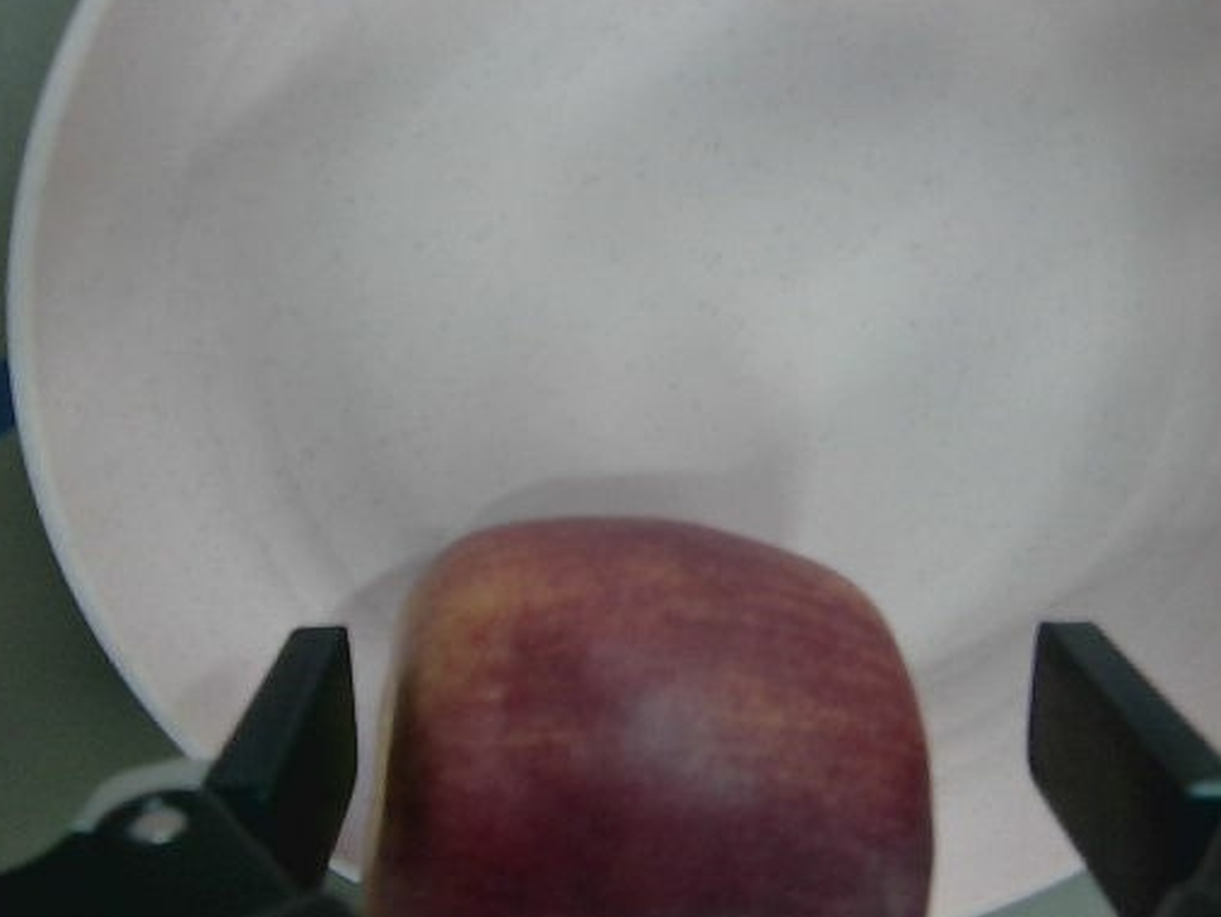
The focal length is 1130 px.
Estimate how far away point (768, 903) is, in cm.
11.3
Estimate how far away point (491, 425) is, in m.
0.168
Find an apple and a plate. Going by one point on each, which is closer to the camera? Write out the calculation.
Apple: at (659, 761), depth: about 11.5 cm
Plate: at (857, 189), depth: about 16.0 cm
Compare the depths: 11.5 < 16.0
Closer: apple
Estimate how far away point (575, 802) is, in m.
0.114
